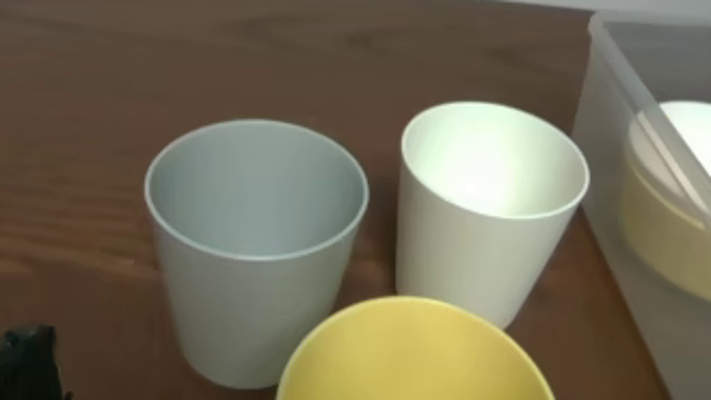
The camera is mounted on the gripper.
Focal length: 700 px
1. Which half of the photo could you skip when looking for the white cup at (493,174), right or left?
left
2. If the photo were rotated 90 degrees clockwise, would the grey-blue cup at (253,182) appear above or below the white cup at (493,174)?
above
